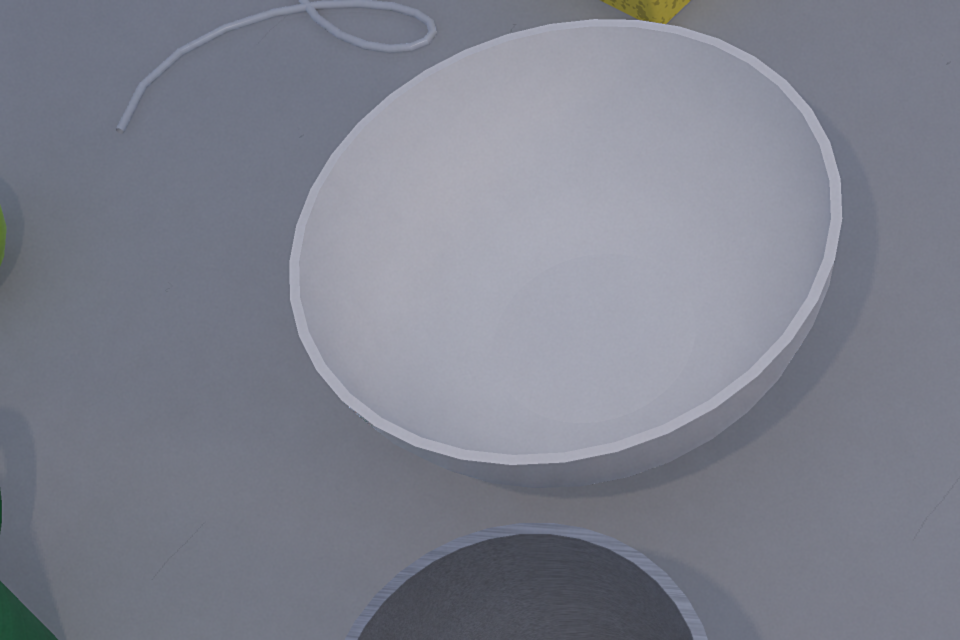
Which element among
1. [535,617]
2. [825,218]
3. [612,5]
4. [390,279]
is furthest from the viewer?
[612,5]

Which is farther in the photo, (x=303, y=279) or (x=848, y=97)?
(x=848, y=97)

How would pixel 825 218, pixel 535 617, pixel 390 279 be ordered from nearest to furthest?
1. pixel 535 617
2. pixel 825 218
3. pixel 390 279

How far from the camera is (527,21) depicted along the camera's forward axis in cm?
62.5

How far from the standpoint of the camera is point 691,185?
0.540m

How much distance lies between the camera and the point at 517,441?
20.17 inches

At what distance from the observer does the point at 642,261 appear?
544mm

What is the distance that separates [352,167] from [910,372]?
177 mm

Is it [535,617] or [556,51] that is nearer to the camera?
[535,617]

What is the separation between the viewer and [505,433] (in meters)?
0.516

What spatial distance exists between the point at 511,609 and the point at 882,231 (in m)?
0.180

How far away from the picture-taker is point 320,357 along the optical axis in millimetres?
479

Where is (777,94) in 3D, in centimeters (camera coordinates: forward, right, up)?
(50.0, 8.6, 6.5)

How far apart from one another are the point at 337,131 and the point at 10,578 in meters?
0.192

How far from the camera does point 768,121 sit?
0.510 metres

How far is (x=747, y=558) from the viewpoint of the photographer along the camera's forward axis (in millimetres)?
480

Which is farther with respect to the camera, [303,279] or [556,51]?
[556,51]

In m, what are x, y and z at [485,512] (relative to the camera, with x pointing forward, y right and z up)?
(0.509, 0.002, -0.057)

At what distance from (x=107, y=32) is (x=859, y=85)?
0.963 feet

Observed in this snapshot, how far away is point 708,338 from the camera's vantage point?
1.706 ft

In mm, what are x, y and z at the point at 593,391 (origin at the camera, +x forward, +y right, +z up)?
(520, 34, -22)

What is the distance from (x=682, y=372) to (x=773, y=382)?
0.056m

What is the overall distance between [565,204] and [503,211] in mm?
20
